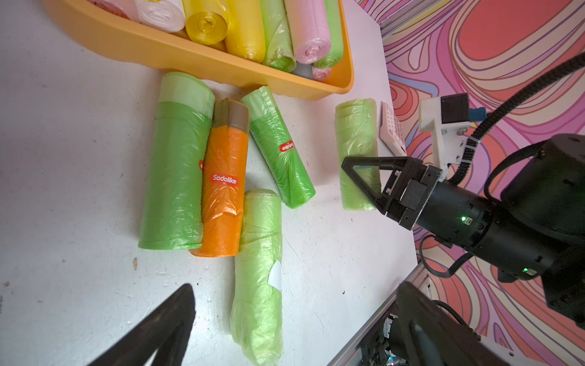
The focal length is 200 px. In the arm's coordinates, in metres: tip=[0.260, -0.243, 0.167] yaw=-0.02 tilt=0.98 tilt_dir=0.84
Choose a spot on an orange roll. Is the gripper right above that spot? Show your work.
Orange roll: at (226, 153)
Going straight down, the gripper lands at: (187, 259)
Error right in the picture ≈ 0.013 m
Error up in the picture ≈ 0.096 m
Picture right, in the arm's axes = (cos(yaw), sin(yaw)) = (cos(-0.02), sin(-0.02)) = (1.000, -0.020)
Picture up, in the arm's axes = (-sin(yaw), cos(yaw)) = (0.020, 1.000)
Move = error right × picture right + error up × picture up = 0.013 × (1.000, -0.020) + 0.096 × (0.020, 1.000) = (0.015, 0.096) m
Goal = tip + move = (0.260, -0.243) + (0.015, 0.096) = (0.275, -0.147) m
Length of the move = √(0.015² + 0.096²) = 0.097 m
Lined up (within 0.02 m)? 0.097 ≥ 0.02, so no
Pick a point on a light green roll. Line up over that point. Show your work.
Light green roll: at (257, 308)
Going straight down, the gripper lands at: (187, 259)
Error right in the picture ≈ 0.053 m
Error up in the picture ≈ -0.042 m
Picture right, in the arm's axes = (cos(yaw), sin(yaw)) = (cos(-0.02), sin(-0.02)) = (1.000, -0.020)
Picture up, in the arm's axes = (-sin(yaw), cos(yaw)) = (0.020, 1.000)
Move = error right × picture right + error up × picture up = 0.053 × (1.000, -0.020) + (-0.042) × (0.020, 1.000) = (0.052, -0.043) m
Goal = tip + move = (0.260, -0.243) + (0.052, -0.043) = (0.312, -0.286) m
Length of the move = √(0.052² + (-0.043)²) = 0.067 m
Lined up already (within 0.02 m)? 0.067 ≥ 0.02, so no
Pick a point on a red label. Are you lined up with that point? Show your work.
Red label: at (224, 179)
Going straight down, the gripper lands at: (187, 259)
Error right in the picture ≈ 0.014 m
Error up in the picture ≈ 0.071 m
Picture right, in the arm's axes = (cos(yaw), sin(yaw)) = (cos(-0.02), sin(-0.02)) = (1.000, -0.020)
Picture up, in the arm's axes = (-sin(yaw), cos(yaw)) = (0.020, 1.000)
Move = error right × picture right + error up × picture up = 0.014 × (1.000, -0.020) + 0.071 × (0.020, 1.000) = (0.015, 0.071) m
Goal = tip + move = (0.260, -0.243) + (0.015, 0.071) = (0.275, -0.172) m
Length of the move = √(0.015² + 0.071²) = 0.073 m
Lined up (within 0.02 m)? 0.073 ≥ 0.02, so no
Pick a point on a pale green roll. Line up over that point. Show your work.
Pale green roll: at (334, 56)
Going straight down, the gripper lands at: (187, 259)
Error right in the picture ≈ 0.143 m
Error up in the picture ≈ 0.249 m
Picture right, in the arm's axes = (cos(yaw), sin(yaw)) = (cos(-0.02), sin(-0.02)) = (1.000, -0.020)
Picture up, in the arm's axes = (-sin(yaw), cos(yaw)) = (0.020, 1.000)
Move = error right × picture right + error up × picture up = 0.143 × (1.000, -0.020) + 0.249 × (0.020, 1.000) = (0.148, 0.246) m
Goal = tip + move = (0.260, -0.243) + (0.148, 0.246) = (0.408, 0.003) m
Length of the move = √(0.148² + 0.246²) = 0.287 m
Lined up already (within 0.02 m)? 0.287 ≥ 0.02, so no
